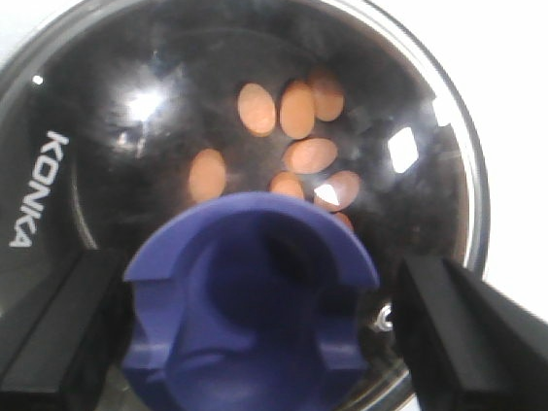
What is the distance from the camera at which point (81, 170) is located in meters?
0.222

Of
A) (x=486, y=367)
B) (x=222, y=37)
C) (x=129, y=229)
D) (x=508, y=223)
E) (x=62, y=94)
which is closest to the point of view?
(x=486, y=367)

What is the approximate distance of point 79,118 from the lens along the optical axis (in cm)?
20.7

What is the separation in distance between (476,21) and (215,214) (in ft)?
0.682

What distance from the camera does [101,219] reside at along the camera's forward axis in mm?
233

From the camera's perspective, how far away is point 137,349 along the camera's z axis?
0.289 ft

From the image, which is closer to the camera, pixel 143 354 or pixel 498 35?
pixel 143 354

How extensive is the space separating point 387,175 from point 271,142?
58mm

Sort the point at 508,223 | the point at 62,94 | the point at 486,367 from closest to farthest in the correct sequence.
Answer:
1. the point at 486,367
2. the point at 62,94
3. the point at 508,223

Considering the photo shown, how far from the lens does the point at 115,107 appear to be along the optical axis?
0.216 meters

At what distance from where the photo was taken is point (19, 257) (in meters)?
0.197

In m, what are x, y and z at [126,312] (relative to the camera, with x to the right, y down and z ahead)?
(-0.031, 0.022, 0.101)

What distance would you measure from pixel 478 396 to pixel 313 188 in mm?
166

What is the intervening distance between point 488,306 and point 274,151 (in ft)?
0.508

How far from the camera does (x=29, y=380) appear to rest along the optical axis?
2.81 inches

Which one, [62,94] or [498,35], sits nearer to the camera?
[62,94]

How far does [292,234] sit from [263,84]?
0.475 ft

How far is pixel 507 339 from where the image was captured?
0.081 meters

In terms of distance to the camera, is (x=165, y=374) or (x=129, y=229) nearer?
(x=165, y=374)

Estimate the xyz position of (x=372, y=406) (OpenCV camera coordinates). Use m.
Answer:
(0.037, 0.075, 0.184)

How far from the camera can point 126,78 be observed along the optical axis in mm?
211

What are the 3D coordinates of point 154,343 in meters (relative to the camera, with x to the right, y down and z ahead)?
(-0.022, 0.025, 0.088)

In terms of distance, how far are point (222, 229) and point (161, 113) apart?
0.148 m
